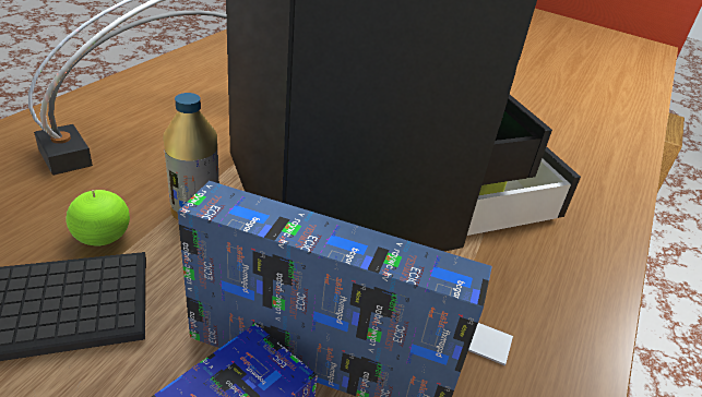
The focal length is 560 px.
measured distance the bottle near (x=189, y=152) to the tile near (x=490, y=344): 44 cm
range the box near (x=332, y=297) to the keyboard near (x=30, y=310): 34 cm
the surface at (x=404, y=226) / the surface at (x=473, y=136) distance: 15 cm
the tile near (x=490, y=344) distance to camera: 66 cm
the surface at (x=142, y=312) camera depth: 64 cm
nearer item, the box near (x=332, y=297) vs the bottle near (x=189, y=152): the box
